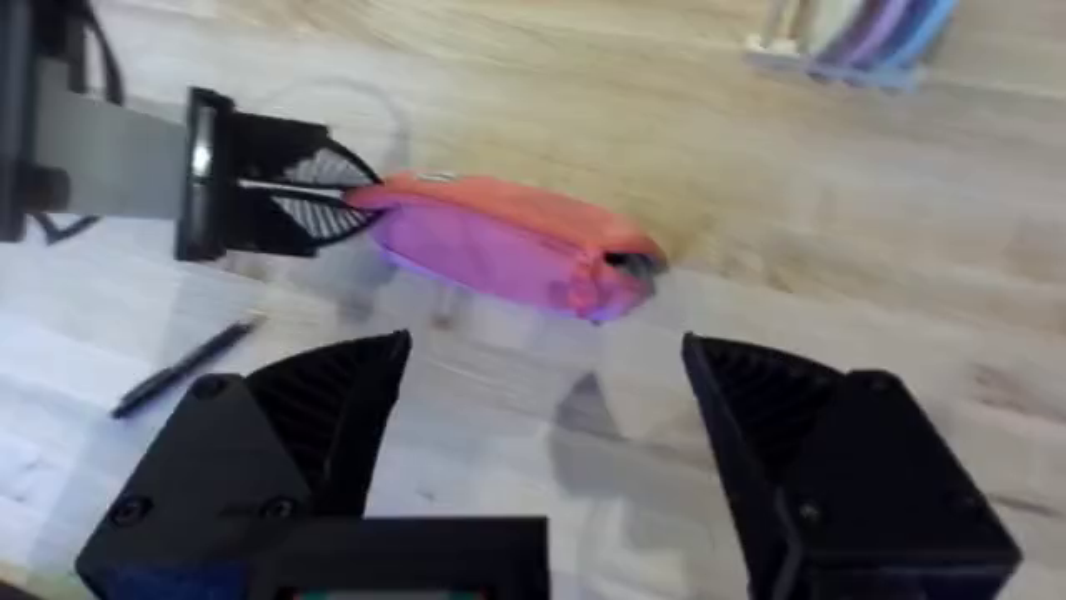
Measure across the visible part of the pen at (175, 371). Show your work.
Real span ≈ 14.3 cm
Endpoints: (112, 415), (258, 316)
Apparent span = √((258 − 112)² + (415 − 316)²) = 176 px
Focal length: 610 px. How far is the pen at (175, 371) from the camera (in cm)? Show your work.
Depth = focal length × real span / apparent span = 610 × 14.3 / 176 = 49.6 cm
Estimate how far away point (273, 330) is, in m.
0.50
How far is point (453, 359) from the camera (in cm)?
46.8
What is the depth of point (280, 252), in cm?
39.6
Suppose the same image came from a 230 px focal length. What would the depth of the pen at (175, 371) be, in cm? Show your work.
Depth = focal length × real span / apparent span = 230 × 14.3 / 176 = 18.7 cm
